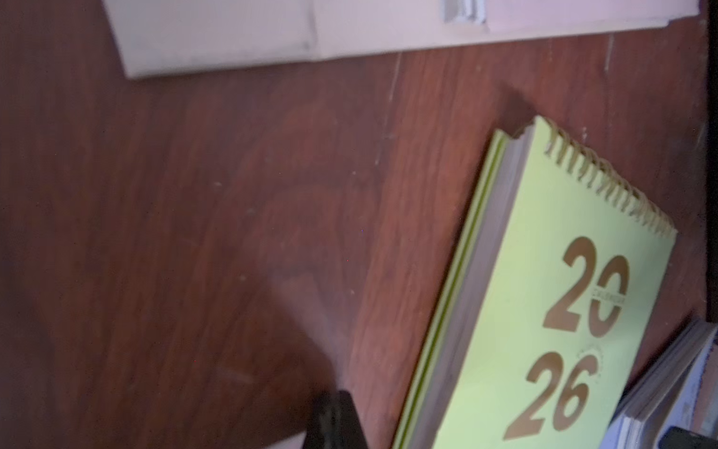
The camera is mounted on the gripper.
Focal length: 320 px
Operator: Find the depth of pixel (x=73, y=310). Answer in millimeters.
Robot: ~60mm
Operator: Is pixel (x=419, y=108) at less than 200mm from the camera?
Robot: yes
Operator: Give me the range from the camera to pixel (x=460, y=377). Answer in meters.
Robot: ~0.110m
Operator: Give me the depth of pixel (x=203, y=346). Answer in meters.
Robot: ~0.076m
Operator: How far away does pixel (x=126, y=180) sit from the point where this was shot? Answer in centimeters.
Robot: ~6.0cm
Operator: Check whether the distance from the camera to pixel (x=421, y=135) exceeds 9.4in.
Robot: no
